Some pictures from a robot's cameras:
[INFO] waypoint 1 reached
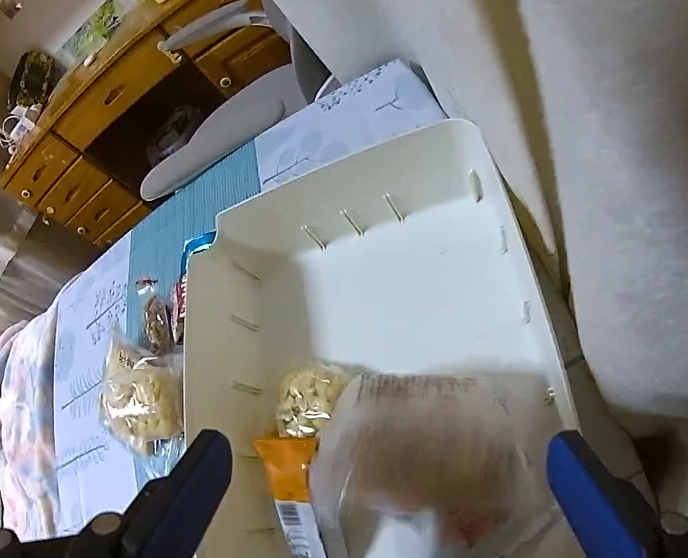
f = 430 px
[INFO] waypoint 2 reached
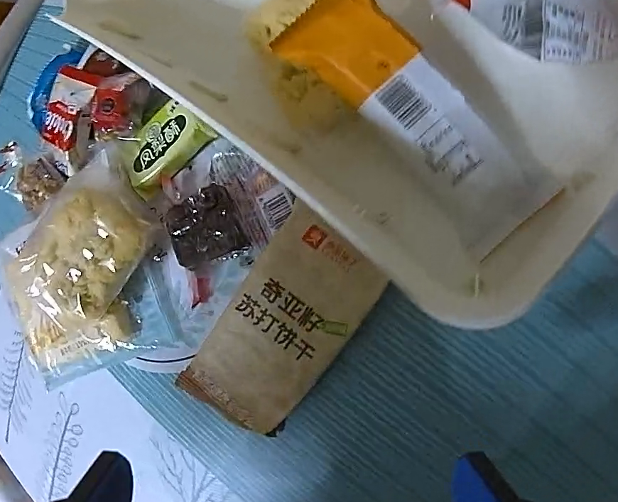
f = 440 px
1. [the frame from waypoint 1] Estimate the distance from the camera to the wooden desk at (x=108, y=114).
1121 millimetres
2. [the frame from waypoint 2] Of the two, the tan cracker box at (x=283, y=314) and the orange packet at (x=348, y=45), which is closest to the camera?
the orange packet
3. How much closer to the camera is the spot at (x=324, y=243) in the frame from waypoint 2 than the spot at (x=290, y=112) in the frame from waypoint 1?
404 millimetres
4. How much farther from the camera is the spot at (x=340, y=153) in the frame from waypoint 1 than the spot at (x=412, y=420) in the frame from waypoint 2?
244 millimetres
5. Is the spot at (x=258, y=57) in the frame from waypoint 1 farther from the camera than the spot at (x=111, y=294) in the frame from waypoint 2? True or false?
true
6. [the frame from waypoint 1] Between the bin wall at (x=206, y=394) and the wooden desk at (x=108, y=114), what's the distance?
1199 millimetres
